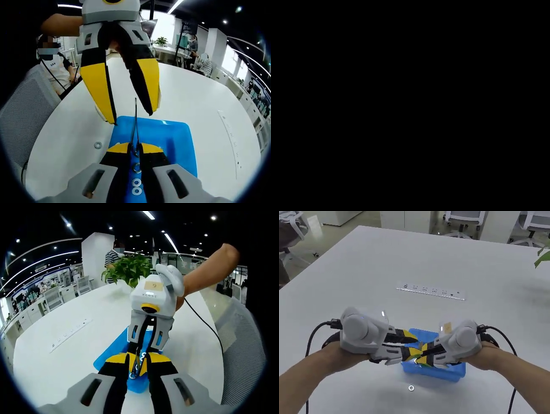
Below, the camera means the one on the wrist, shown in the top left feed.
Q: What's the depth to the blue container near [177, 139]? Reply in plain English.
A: 5.7 in.
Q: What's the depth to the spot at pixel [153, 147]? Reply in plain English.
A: 3.7 in.
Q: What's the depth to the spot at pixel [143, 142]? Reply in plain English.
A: 6.2 in.
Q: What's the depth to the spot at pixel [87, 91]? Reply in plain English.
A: 10.3 in.
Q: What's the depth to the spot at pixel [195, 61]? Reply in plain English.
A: 67.0 in.
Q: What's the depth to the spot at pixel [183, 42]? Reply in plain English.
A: 49.3 in.
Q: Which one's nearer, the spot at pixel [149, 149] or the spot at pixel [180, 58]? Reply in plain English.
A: Should be the spot at pixel [149, 149].
